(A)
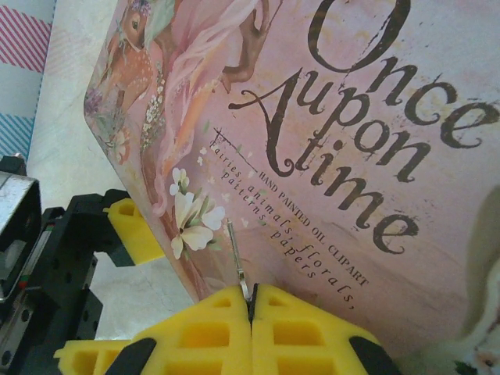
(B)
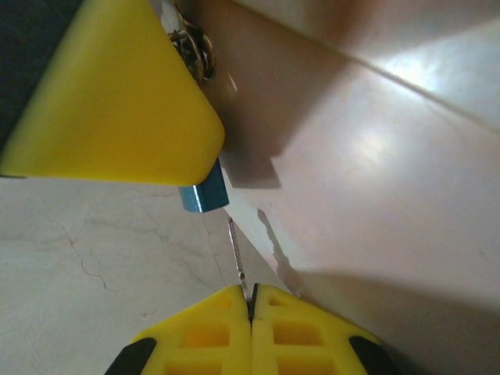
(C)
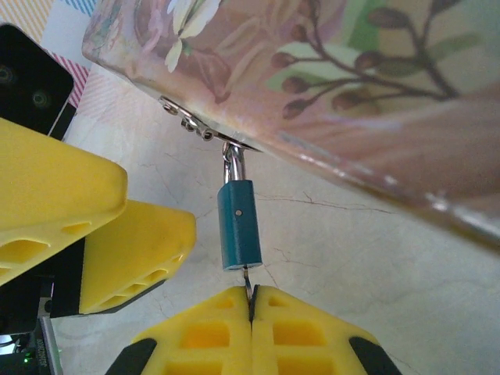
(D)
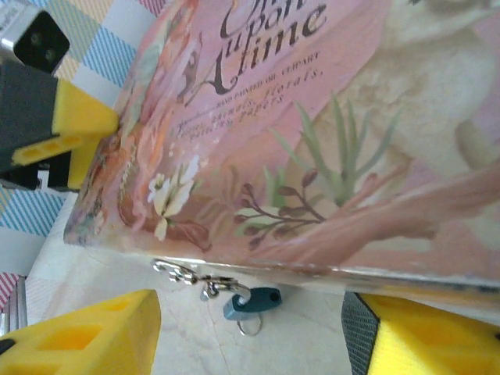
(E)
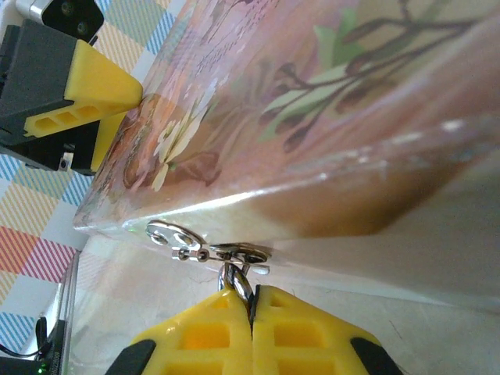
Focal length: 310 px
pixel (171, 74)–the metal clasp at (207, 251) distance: 0.086 m.
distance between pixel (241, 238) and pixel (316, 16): 0.044 m.
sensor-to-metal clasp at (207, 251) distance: 0.085 m.
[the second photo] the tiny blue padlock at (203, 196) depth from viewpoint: 0.083 m.
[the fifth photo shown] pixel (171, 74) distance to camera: 0.134 m.
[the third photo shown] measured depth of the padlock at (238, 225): 0.086 m.
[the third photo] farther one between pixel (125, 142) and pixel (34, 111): Pixel (125, 142).
